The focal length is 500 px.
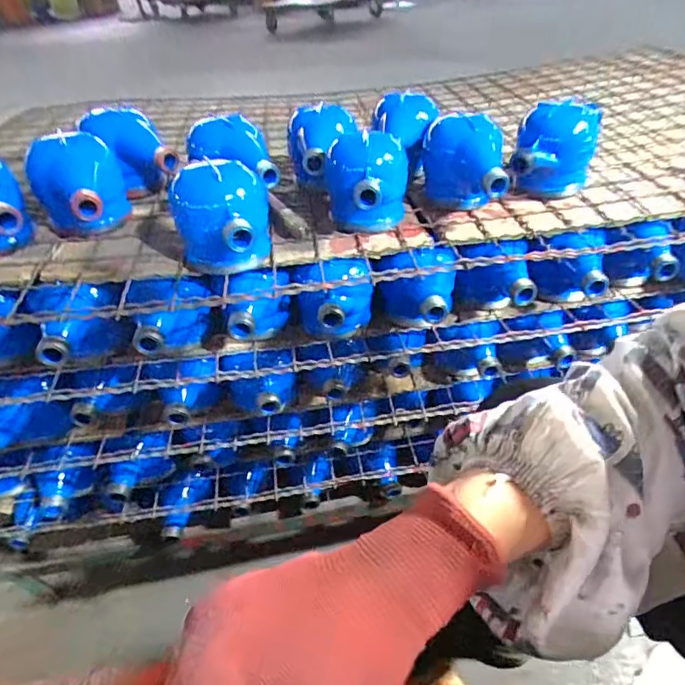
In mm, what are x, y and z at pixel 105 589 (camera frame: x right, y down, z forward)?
(-337, 353, 718)

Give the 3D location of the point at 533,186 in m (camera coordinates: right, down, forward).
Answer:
(0.209, -0.170, 0.544)

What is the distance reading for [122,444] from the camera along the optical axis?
579 mm

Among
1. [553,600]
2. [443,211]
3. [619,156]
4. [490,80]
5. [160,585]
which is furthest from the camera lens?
[490,80]

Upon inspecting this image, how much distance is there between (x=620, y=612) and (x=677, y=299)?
477mm

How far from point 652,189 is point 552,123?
0.143 metres

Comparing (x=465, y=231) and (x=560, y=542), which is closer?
(x=560, y=542)

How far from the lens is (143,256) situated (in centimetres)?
50.0

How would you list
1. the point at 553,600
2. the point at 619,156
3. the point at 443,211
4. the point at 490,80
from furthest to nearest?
the point at 490,80 > the point at 619,156 > the point at 443,211 > the point at 553,600

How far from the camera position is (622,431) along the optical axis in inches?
9.00

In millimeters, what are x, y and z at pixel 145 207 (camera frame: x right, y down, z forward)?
(-222, -152, 589)

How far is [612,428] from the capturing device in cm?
23.3

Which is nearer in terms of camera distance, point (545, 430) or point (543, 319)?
point (545, 430)

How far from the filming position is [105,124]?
584mm

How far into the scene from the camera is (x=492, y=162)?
1.667 feet

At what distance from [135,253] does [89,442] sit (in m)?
0.226

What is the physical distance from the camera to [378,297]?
0.542 meters

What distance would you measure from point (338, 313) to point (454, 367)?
213 mm

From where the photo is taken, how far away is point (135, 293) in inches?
19.13

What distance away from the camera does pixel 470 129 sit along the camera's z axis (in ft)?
1.670

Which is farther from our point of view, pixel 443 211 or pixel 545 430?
pixel 443 211

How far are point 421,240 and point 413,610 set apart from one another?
0.387 metres

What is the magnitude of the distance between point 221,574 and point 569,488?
0.650 meters
